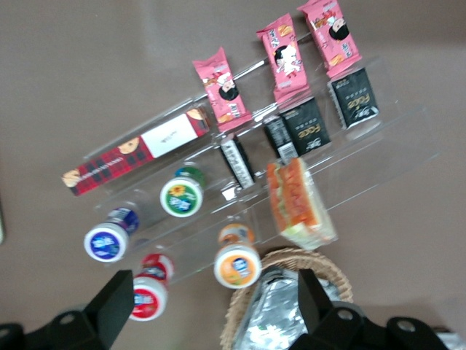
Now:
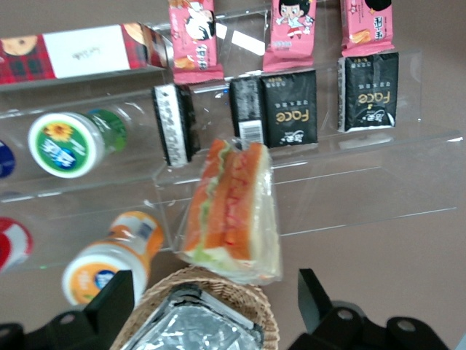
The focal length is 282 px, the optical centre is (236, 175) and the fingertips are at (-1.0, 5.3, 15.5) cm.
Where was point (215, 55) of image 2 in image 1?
[243, 106]
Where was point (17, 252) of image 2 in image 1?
[170, 271]
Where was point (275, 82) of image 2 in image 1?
[291, 114]
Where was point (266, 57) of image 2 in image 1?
[277, 95]
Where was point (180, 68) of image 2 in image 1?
[223, 122]
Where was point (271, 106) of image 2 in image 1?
[293, 130]
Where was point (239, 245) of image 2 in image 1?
[309, 218]
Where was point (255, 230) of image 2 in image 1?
[314, 209]
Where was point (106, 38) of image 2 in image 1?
[179, 123]
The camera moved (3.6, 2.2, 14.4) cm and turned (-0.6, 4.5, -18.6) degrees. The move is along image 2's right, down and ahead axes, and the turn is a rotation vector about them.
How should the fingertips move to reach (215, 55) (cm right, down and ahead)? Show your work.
Same point in image 1: (243, 106)
Lens distortion: small
Without the rotation = (243, 106) rotated by (0.6, -4.5, 18.6) degrees = (243, 105)
Shift in y = 105 - 55 = 50 px
Pixels from centre = 105 - 175 = -70 px
Depth = (focal length · move down - pixels from centre · move ahead) / shift = (282 · 2.2 - (-70) · 14.4) / 50 = (620.4 - (-1008)) / 50 = 1628.4 / 50 = 32.6 cm
Right of the camera = (x - centre x) · depth / focal length = (215 - 236) · 32.6 / 282 = -2.4 cm
Down from the camera = (y - centre y) · depth / focal length = (55 - 175) · 32.6 / 282 = -13.9 cm
From the fingertips = (right, down, depth) - fingertips = (-2.4, -13.9, 32.6) - (-1.0, 5.3, 15.5) = (-1.4, -19.2, 17.1) cm
Is that point where the fingertips would close? no
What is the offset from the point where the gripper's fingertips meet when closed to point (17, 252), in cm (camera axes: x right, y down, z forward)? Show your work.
Same point in image 1: (170, 271)
Lens distortion: small
Without the rotation = (170, 271) rotated by (0.6, -4.5, 18.6) degrees = (119, 240)
Shift in x = 119 - 17 = 102 px
Pixels from centre = 119 - 236 = -117 px
Depth = (focal length · move right - pixels from centre · move ahead) / shift = (282 · 3.6 - (-117) · 14.4) / 102 = (1015.2 - (-1684.8)) / 102 = 2700 / 102 = 26.5 cm
Right of the camera ≈ -20.8 cm
Down from the camera ≈ 7.4 cm
From the fingertips = (right, down, depth) - fingertips = (-20.8, 7.4, 26.5) - (-1.0, 5.3, 15.5) = (-19.8, 2.1, 11.0) cm
Is that point where the fingertips would close? no
